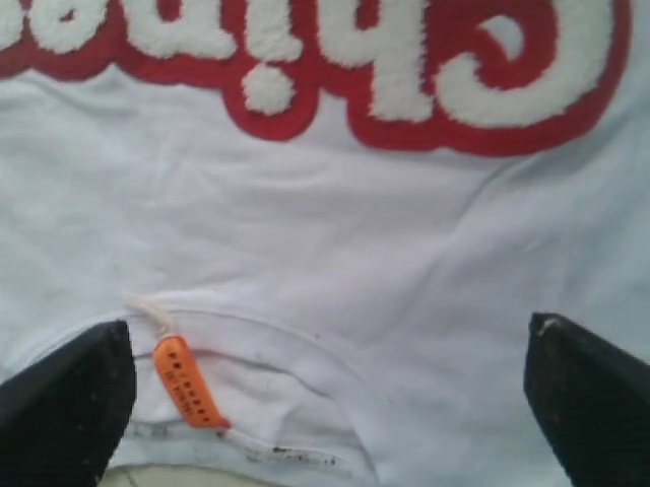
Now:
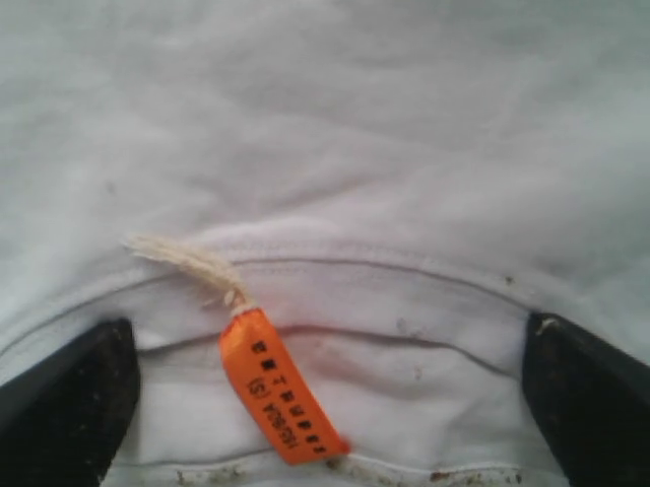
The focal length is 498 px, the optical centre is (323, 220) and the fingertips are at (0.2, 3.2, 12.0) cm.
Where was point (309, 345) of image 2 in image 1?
[212, 363]
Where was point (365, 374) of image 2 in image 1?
[241, 383]
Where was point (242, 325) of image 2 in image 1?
[165, 343]
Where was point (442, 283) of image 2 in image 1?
[281, 334]
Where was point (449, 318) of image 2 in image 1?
[285, 354]
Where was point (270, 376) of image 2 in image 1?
[177, 372]
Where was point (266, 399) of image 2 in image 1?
[175, 384]
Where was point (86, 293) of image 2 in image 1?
[97, 320]
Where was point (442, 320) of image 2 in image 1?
[281, 355]
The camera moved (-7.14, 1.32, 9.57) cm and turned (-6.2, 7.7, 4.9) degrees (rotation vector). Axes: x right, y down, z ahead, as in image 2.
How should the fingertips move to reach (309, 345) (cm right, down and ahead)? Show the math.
In image 1: (212, 363)
Lens distortion: small
Without the rotation = (212, 363) rotated by (6.2, -7.7, -4.9) degrees = (154, 322)
Shift in x = 154 - 309 = -155 px
Pixels from centre = 154 - 323 = -169 px
Depth = (focal length × move right - pixels from centre × move ahead) / shift = (498 × (-7.14) - (-169) × 9.57) / (-155) = (-3555.72 - (-1617.33)) / (-155) = -1938.39 / (-155) = 12.5 cm
Right of the camera = (x - centre x) × depth / focal length = (309 - 323) × 12.5 / 498 = -0.4 cm
Down from the camera = (y - centre y) × depth / focal length = (345 - 220) × 12.5 / 498 = 3.1 cm
From the fingertips = (right, down, depth) - fingertips = (-0.4, 3.1, 12.5) - (0.2, 3.2, 12.0) = (-0.6, -0.1, 0.5) cm
Is that point where the fingertips would close? maybe
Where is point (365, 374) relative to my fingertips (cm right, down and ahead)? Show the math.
In image 1: (241, 383)
Lens distortion: small
Without the rotation = (241, 383) rotated by (6.2, -7.7, -4.9) degrees = (186, 338)
Shift in x = 186 - 365 = -179 px
Pixels from centre = 186 - 323 = -137 px
Depth = (focal length × move right - pixels from centre × move ahead) / shift = (498 × (-7.14) - (-137) × 9.57) / (-179) = (-3555.72 - (-1311.09)) / (-179) = -2244.63 / (-179) = 12.5 cm
Right of the camera = (x - centre x) × depth / focal length = (365 - 323) × 12.5 / 498 = 1.1 cm
Down from the camera = (y - centre y) × depth / focal length = (374 - 220) × 12.5 / 498 = 3.9 cm
From the fingertips = (right, down, depth) - fingertips = (1.1, 3.9, 12.5) - (0.2, 3.2, 12.0) = (0.9, 0.7, 0.5) cm
Is that point where the fingertips would close? yes
